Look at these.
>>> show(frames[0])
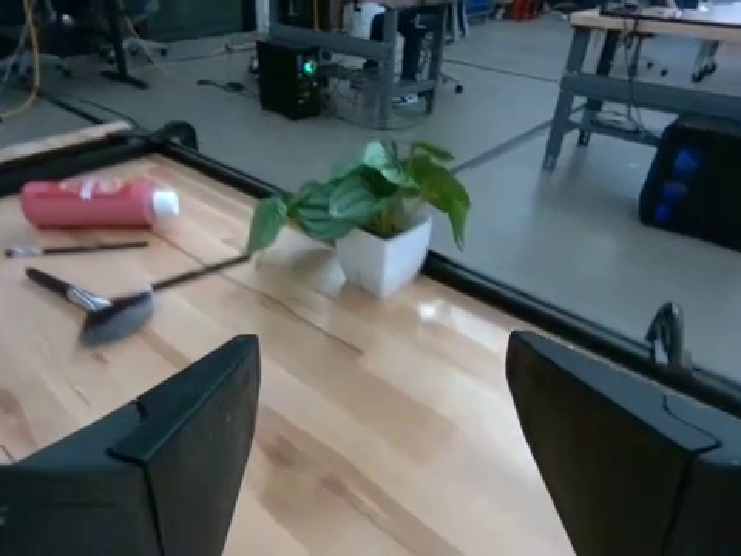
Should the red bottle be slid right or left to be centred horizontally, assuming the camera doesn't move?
Right
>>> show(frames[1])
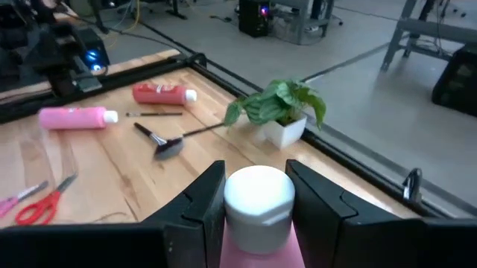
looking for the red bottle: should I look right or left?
Left
